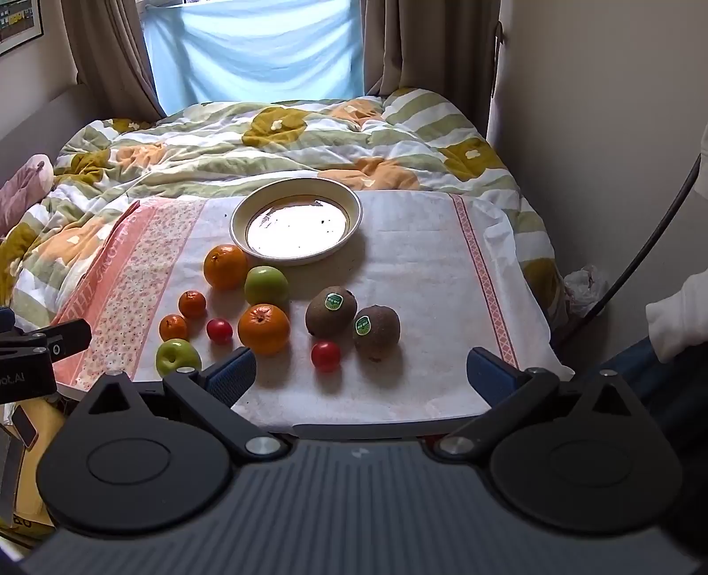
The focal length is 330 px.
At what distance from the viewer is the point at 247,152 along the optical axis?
1.008 meters

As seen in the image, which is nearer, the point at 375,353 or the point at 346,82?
the point at 375,353

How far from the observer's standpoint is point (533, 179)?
3.556ft

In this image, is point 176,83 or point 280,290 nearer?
point 280,290

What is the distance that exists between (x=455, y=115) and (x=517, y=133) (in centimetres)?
29.9

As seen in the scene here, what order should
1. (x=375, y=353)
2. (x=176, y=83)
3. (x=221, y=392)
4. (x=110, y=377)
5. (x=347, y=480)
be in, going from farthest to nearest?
(x=176, y=83) > (x=375, y=353) > (x=221, y=392) > (x=110, y=377) > (x=347, y=480)

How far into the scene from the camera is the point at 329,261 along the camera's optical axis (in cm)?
45.5

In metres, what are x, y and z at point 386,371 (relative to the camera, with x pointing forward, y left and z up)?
(0.343, -0.030, -0.107)

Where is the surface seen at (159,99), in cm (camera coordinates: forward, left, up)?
(143.2, 111.8, 97.2)

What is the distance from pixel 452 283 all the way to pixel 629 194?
614 millimetres

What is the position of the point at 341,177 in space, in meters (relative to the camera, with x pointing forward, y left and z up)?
(0.888, 0.045, 0.260)

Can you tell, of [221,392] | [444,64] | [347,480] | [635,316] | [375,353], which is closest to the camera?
[347,480]

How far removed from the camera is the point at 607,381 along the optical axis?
0.231 ft

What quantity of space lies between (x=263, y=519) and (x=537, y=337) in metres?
0.349

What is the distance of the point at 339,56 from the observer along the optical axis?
4.553 ft

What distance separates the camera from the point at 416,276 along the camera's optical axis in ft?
1.428

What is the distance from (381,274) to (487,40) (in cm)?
134.1

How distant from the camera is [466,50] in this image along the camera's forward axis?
46.41 inches

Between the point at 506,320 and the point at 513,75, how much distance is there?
1217 millimetres

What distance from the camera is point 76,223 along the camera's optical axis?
2.665 ft

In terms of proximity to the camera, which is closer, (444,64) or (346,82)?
(444,64)

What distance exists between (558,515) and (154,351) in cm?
43.4

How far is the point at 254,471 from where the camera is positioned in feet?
0.158
